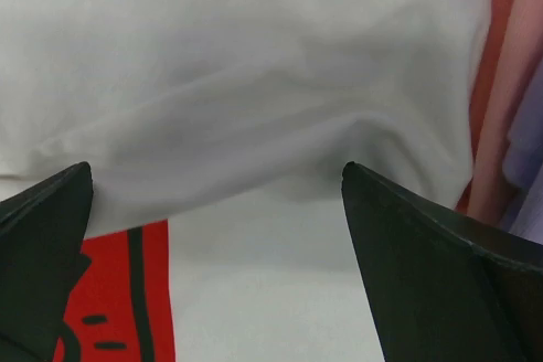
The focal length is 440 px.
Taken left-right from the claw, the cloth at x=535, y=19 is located 8.0 cm to the right.
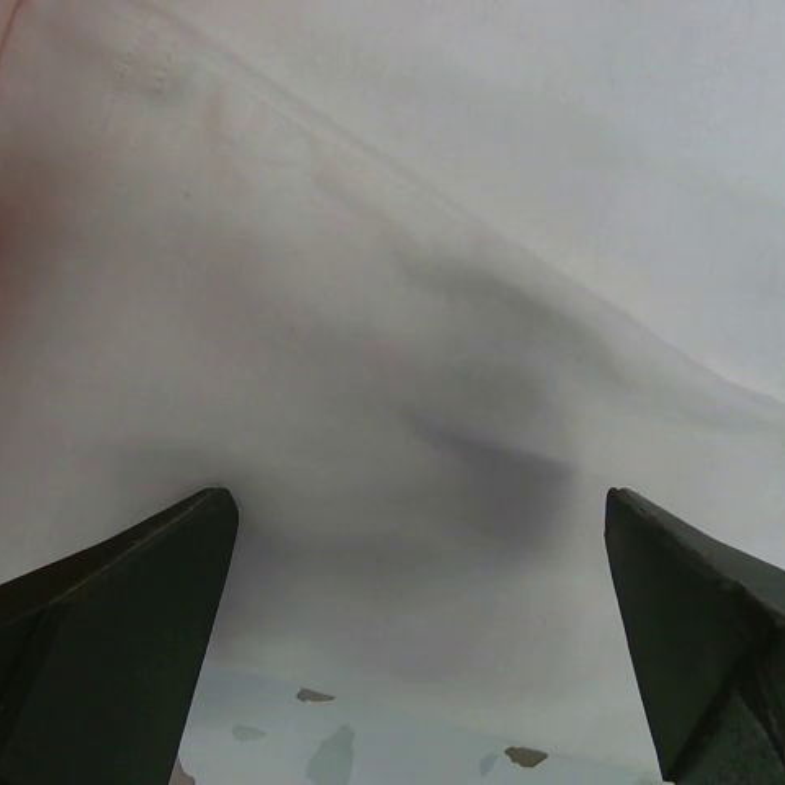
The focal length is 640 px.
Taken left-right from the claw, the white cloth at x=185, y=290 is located 5.1 cm to the left.
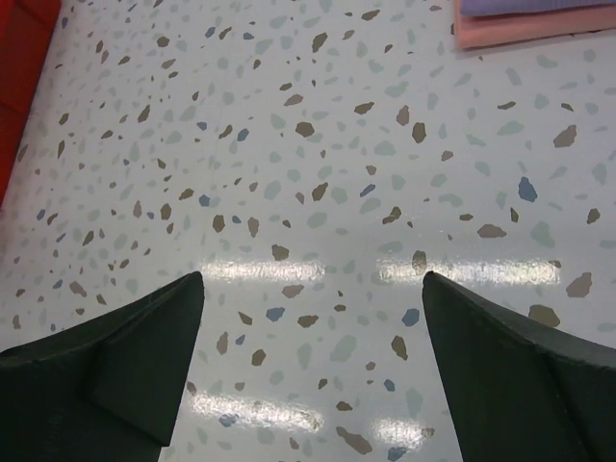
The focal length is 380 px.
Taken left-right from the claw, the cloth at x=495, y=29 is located 15.3 cm to the right.
